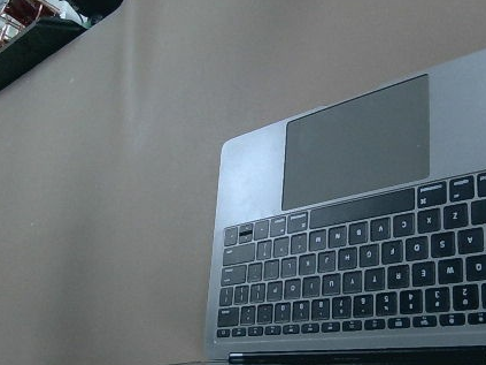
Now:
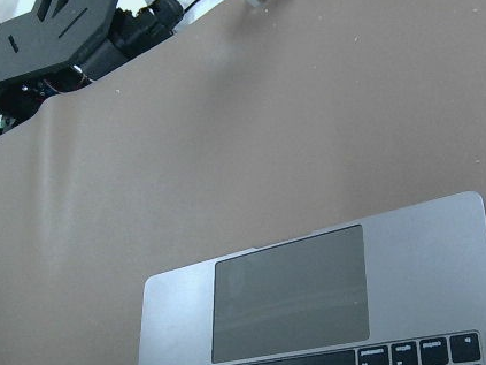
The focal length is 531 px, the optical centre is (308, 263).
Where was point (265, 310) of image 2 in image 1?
[333, 160]
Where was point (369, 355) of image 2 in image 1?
[428, 191]
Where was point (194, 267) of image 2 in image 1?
[268, 128]
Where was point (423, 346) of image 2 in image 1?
[480, 178]
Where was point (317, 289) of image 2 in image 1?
[382, 137]
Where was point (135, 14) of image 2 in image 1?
out of view
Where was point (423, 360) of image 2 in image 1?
[479, 192]
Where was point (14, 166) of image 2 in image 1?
[101, 55]
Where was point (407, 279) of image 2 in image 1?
[469, 120]
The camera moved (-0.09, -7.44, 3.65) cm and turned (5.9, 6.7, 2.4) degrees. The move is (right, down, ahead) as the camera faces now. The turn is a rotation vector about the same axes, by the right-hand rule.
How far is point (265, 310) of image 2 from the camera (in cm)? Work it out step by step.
Same point in image 1: (333, 160)
Lens distortion: small
With the camera's turn undone = (333, 160) rotated by (-5.9, -6.7, -2.4) degrees = (268, 216)
Parallax in y = 216 - 310 = -94 px
Pixels from centre = 216 - 263 = -47 px
Depth = (focal length × move down - pixels from centre × move ahead) / parallax = (531 × (-7.44) - (-47) × 3.65) / (-94) = (-3950.64 - (-171.55)) / (-94) = -3779.09 / (-94) = 40.2 cm
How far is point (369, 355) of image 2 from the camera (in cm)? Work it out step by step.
Same point in image 1: (428, 191)
Lens distortion: small
With the camera's turn undone = (428, 191) rotated by (-5.9, -6.7, -2.4) degrees = (361, 243)
Parallax in y = 243 - 355 = -112 px
Pixels from centre = 243 - 263 = -20 px
Depth = (focal length × move down - pixels from centre × move ahead) / parallax = (531 × (-7.44) - (-20) × 3.65) / (-112) = (-3950.64 - (-73)) / (-112) = -3877.64 / (-112) = 34.6 cm
